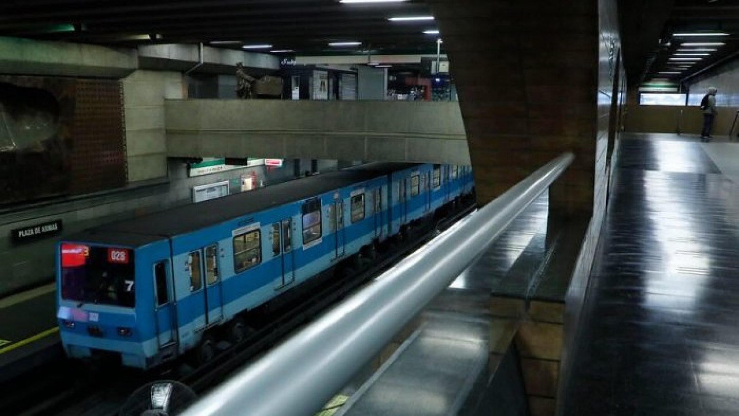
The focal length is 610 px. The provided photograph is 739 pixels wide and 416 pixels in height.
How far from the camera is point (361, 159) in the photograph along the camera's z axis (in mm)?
17266

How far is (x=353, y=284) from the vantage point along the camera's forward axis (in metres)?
14.1

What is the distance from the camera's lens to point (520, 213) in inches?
87.8

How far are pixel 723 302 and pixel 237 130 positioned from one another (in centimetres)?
1525

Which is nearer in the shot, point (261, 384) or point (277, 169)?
point (261, 384)

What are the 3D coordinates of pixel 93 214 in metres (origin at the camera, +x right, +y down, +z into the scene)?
(-7.27, 0.16, 16.12)

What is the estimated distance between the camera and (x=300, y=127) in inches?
684

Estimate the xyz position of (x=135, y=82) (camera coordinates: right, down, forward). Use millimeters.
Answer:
(-6847, -3670, 17938)

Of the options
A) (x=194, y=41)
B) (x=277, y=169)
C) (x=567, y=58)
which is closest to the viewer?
(x=567, y=58)

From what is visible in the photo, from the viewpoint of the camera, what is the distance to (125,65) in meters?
16.8

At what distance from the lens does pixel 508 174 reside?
252 inches

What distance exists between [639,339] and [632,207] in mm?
5533

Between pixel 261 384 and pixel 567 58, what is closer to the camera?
pixel 261 384

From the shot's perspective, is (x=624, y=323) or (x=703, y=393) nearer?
(x=703, y=393)

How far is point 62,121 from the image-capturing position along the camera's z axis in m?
15.3

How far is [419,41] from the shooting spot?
19031 mm

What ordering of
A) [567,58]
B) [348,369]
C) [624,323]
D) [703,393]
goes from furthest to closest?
[567,58] → [624,323] → [703,393] → [348,369]

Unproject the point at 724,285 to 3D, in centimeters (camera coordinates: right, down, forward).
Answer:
(283, 62, 489)

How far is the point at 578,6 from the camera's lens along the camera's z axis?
4590 millimetres

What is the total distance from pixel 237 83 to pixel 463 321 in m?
20.1

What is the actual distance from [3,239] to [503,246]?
1425 centimetres

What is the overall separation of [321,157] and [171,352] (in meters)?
9.43

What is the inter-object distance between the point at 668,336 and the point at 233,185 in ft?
66.4
